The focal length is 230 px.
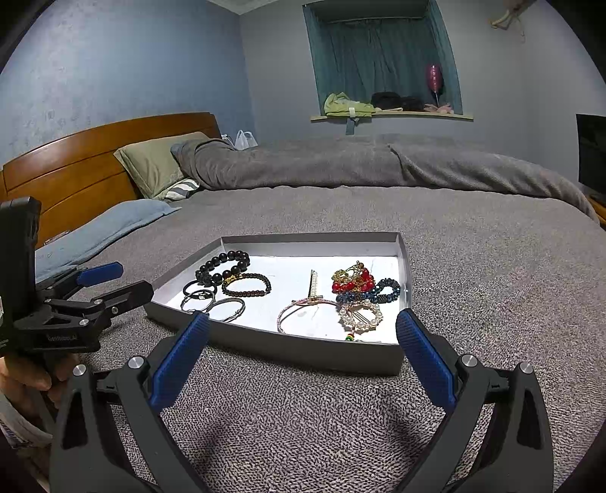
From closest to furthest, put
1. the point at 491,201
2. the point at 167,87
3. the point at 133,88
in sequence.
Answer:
1. the point at 491,201
2. the point at 133,88
3. the point at 167,87

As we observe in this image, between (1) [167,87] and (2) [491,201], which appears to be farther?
(1) [167,87]

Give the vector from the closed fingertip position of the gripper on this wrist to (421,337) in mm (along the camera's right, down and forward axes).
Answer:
(49, 0, -47)

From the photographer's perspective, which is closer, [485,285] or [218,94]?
[485,285]

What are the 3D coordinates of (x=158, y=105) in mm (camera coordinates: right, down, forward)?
(-1016, -1028, 1206)

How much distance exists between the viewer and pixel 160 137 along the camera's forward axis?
119.7 centimetres

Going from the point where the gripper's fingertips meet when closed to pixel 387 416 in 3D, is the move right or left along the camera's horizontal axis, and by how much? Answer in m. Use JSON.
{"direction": "right", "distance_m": 0.054}

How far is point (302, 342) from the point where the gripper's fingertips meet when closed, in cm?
3.6

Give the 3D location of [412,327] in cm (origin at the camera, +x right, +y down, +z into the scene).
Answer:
(5.0, 3.5, 9.2)

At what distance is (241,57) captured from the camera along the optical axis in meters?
1.90

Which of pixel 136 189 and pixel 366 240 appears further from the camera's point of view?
pixel 136 189

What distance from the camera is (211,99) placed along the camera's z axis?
1.66 meters

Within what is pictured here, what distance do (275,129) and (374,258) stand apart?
93.33 inches

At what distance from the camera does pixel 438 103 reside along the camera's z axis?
1.91 meters

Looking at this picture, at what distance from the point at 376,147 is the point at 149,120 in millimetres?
1390

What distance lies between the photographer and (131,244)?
54.5 centimetres

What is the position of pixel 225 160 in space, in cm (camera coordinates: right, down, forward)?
(-37.2, -43.9, 106.4)

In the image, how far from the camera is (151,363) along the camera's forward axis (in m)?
0.06

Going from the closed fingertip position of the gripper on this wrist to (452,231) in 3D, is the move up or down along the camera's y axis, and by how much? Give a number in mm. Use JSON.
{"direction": "up", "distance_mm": 67}

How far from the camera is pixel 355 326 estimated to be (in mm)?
196

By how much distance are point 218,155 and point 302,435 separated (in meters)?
1.23

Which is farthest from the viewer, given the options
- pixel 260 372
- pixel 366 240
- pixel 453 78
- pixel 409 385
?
pixel 453 78

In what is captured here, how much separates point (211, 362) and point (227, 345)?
0.071 feet

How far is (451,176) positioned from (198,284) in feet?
2.26

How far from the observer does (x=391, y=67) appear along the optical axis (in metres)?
1.95

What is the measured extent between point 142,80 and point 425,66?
280.1 cm

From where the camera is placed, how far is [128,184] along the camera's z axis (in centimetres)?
100.2
